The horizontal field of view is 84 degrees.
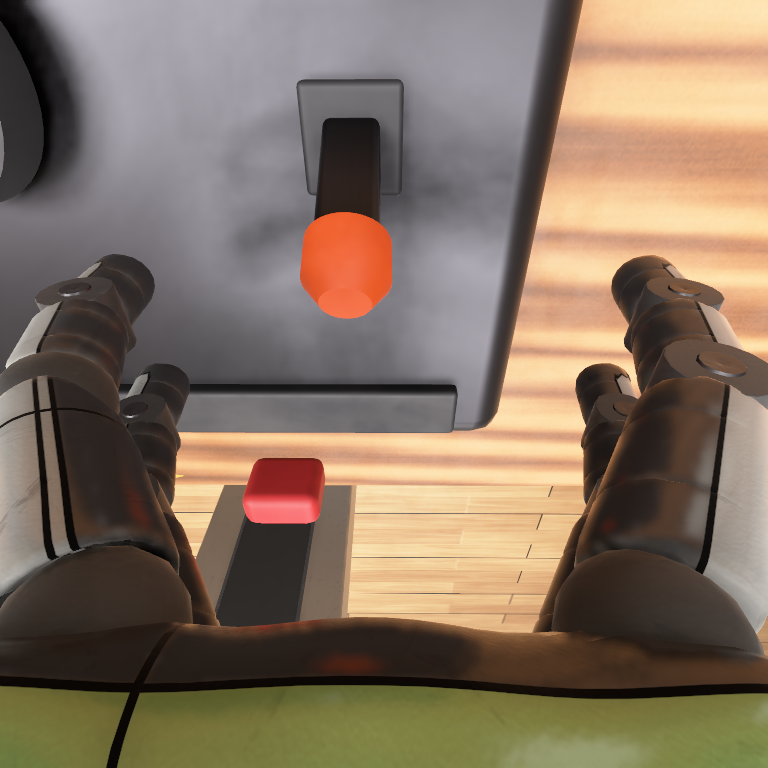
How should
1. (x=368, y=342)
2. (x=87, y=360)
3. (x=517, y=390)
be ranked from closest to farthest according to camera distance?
(x=87, y=360)
(x=368, y=342)
(x=517, y=390)

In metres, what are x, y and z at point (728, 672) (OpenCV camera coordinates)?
(0.026, 0.022, 0.032)

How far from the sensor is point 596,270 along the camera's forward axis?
0.292 meters

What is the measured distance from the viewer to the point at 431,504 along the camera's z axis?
171.2 centimetres

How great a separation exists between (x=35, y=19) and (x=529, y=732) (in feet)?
0.714

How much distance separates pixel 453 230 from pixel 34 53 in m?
0.159

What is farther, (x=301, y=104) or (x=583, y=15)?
(x=583, y=15)

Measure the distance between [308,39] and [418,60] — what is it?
37 millimetres

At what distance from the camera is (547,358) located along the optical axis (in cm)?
33.6

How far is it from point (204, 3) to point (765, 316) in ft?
1.274

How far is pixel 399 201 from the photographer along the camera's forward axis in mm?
171

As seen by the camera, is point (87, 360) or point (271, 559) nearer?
point (87, 360)

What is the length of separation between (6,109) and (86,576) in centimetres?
16.8

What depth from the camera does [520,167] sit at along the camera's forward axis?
16.4 cm

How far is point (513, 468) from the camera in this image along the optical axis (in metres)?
0.414

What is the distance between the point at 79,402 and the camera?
66mm

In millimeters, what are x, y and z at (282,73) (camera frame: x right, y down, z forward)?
(-35, -107, 146)

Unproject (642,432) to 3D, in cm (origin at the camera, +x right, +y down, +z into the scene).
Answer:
(3.8, 0.7, 6.3)

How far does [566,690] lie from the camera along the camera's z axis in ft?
0.103

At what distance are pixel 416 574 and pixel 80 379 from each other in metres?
2.176

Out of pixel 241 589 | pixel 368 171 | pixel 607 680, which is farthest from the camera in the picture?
pixel 241 589

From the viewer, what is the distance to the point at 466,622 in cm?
233.8

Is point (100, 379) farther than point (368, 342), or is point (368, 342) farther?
point (368, 342)
